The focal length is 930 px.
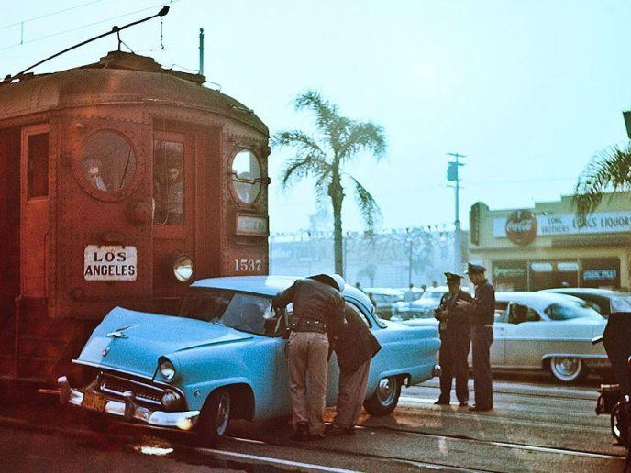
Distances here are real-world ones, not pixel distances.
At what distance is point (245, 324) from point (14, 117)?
3945 millimetres

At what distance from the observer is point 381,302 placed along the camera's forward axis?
40.4m

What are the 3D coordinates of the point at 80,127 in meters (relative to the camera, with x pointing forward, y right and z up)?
(9.98, -2.53, 1.17)

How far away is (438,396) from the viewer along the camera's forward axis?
1244cm

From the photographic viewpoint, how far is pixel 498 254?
37.4 metres

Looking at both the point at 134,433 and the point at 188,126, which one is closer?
the point at 134,433

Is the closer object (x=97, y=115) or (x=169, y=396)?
(x=169, y=396)

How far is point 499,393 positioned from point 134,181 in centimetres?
593

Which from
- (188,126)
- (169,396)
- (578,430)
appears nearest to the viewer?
(169,396)

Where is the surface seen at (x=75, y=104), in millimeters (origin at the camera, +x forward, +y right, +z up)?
(10023, -2594, 1433)

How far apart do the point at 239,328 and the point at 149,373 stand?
122cm

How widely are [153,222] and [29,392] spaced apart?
310 centimetres

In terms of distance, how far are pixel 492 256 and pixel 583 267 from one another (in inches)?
162

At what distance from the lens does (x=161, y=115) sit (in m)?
10.4

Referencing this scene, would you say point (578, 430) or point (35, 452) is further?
point (578, 430)

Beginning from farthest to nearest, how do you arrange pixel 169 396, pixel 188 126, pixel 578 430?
pixel 188 126
pixel 578 430
pixel 169 396

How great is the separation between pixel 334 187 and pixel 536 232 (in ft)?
42.0

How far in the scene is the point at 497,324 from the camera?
15.2 meters

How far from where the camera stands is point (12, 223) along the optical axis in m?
11.0

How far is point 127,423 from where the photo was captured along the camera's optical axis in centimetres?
885

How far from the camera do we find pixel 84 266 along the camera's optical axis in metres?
9.84

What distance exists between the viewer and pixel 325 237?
75.6 metres

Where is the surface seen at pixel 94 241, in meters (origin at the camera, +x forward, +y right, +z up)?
(9.95, -2.38, -0.05)
